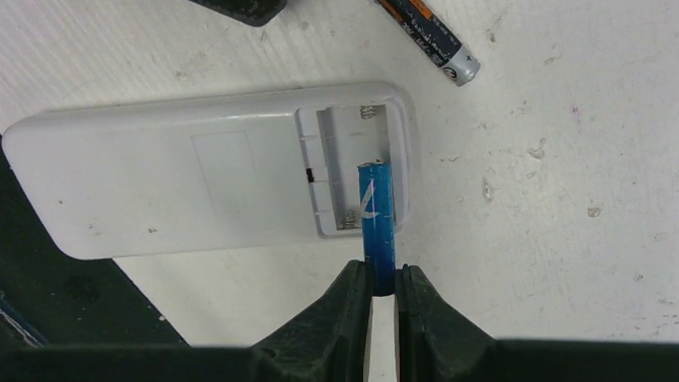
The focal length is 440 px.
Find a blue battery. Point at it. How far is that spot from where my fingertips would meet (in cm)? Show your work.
Where the fingertips would meet: at (382, 269), depth ≈ 14.9 cm
Blue battery: at (374, 172), depth ≈ 13.3 cm
Ahead = object depth − fingertip depth = 13.3 − 14.9 = -1.6 cm
Right of the fingertips ≈ -0.2 cm
Down from the fingertips ≈ -3.1 cm
Distance = √(ahead² + right² + down²) = √((-1.6)² + (-0.2)² + (-3.1)²) = 3.5 cm
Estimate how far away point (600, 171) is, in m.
0.17
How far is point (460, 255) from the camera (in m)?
0.18
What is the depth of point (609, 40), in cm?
14.1
